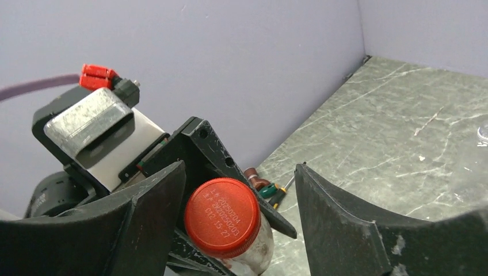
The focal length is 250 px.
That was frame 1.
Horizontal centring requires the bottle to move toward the left.
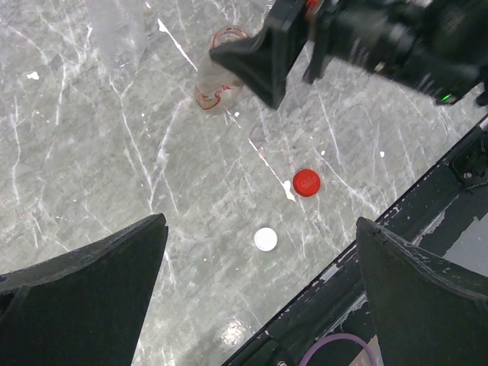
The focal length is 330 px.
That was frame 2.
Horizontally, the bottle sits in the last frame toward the left.
